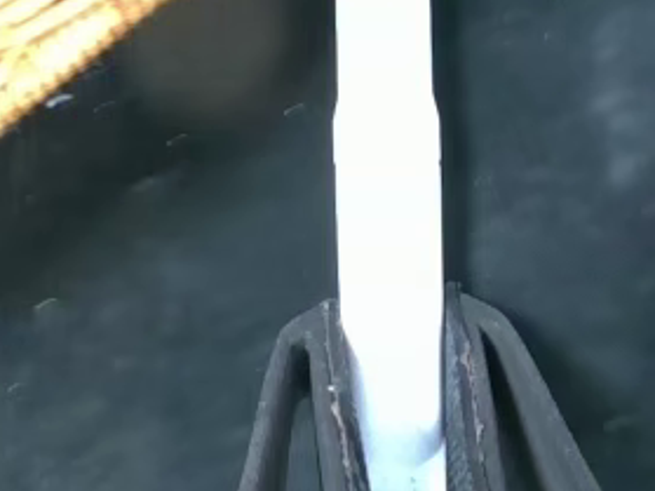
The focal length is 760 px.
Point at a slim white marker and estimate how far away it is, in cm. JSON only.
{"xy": [383, 167], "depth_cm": 10.3}
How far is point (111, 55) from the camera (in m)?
0.12
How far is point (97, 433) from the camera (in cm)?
13.1
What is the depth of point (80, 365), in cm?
12.9
